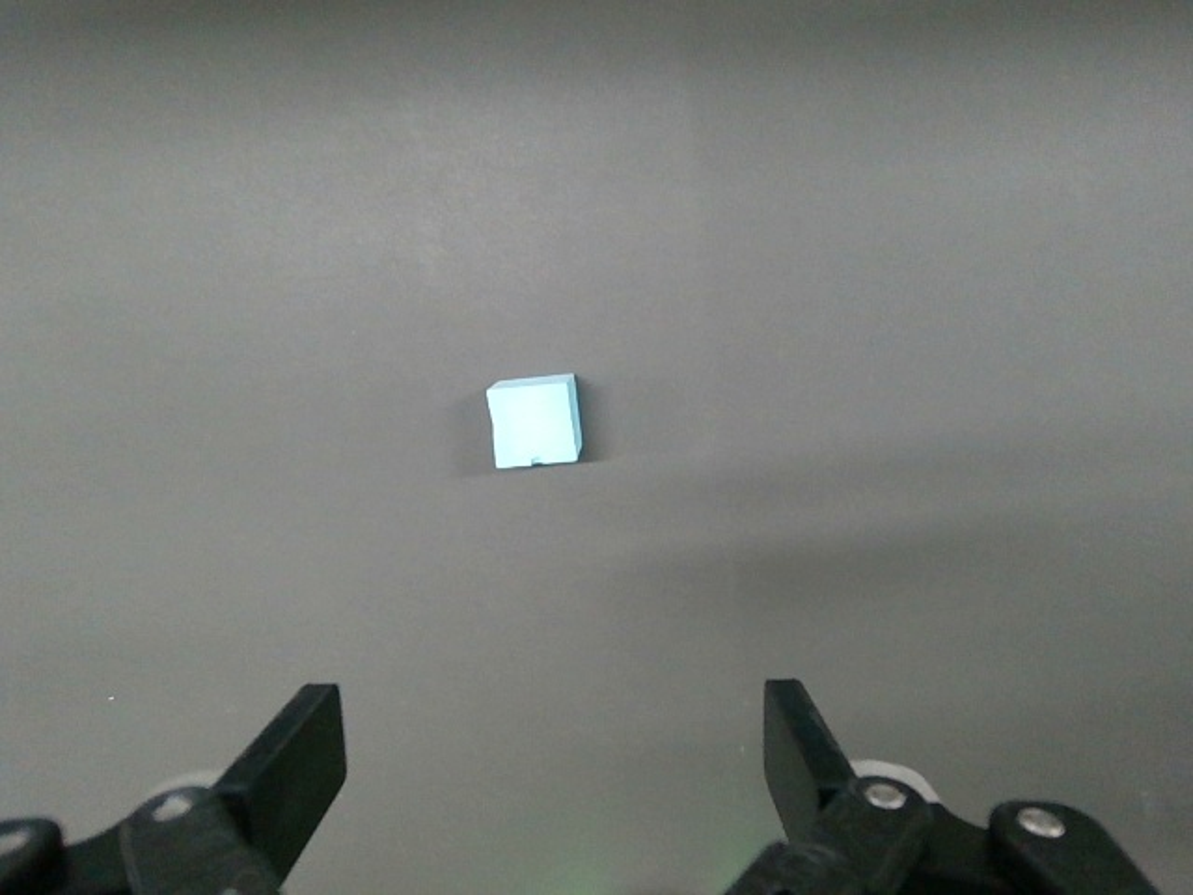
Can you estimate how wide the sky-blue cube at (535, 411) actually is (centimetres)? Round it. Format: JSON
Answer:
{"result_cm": 7}
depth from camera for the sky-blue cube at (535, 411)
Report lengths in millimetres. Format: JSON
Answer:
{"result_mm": 529}
